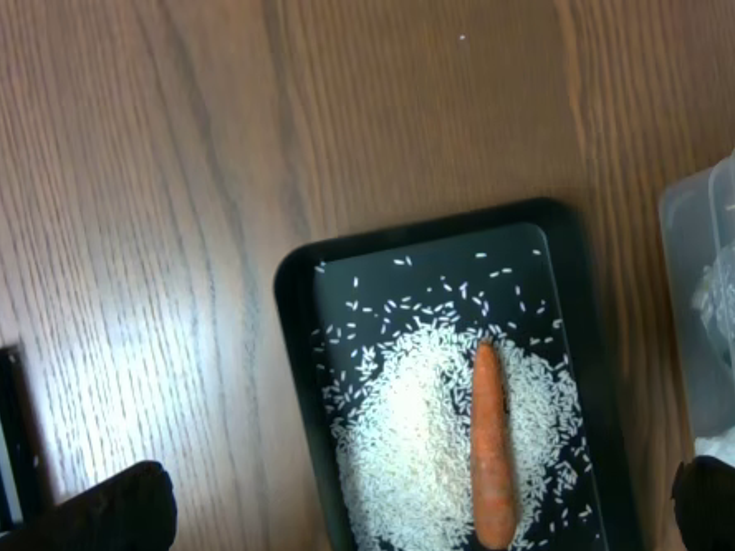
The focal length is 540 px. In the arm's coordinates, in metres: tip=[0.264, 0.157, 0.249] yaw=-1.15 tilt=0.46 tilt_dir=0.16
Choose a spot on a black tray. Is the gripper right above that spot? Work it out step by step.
Black tray: pixel (295, 364)
Going straight down, the gripper lands at: (370, 346)
Gap right in the picture ~ -0.048 m
Gap up in the picture ~ -0.011 m
Picture right, in the arm's axes = (cos(yaw), sin(yaw)) = (cos(-1.15), sin(-1.15)) = (0.408, -0.913)
Picture up, in the arm's axes = (-sin(yaw), cos(yaw)) = (0.913, 0.408)
Move = gap right * picture right + gap up * picture up = -0.048 * (0.408, -0.913) + (-0.011) * (0.913, 0.408) = (-0.030, 0.039) m
New position = tip + move = (0.264, 0.157) + (-0.030, 0.039) = (0.234, 0.196) m
Distance to move = sqrt((-0.030)**2 + 0.039**2) = 0.049 m
Lined up (within 0.02 m)? 0.049 >= 0.02, so no
